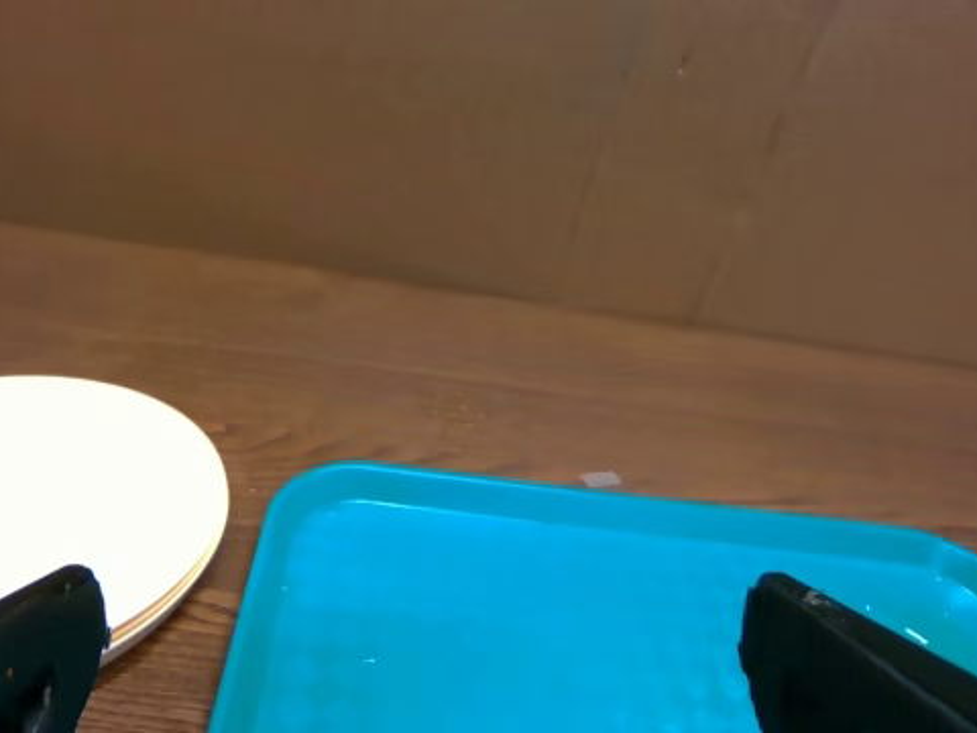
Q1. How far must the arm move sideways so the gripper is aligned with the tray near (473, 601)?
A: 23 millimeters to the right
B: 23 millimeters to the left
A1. A

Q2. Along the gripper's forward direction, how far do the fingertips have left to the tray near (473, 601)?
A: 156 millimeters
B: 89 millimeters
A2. A

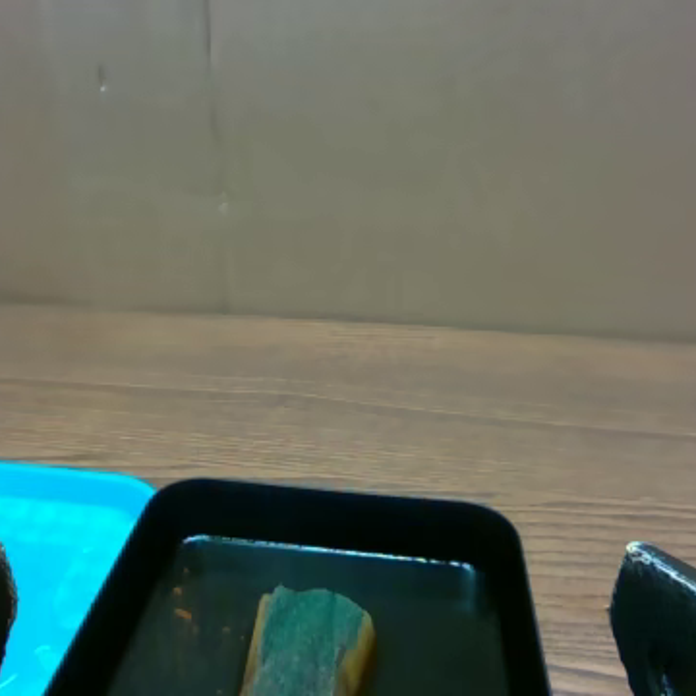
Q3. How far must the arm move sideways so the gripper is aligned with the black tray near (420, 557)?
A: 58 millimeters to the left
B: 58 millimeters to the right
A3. B

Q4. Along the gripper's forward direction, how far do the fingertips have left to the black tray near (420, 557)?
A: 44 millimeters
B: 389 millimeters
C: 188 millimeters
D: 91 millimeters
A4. C

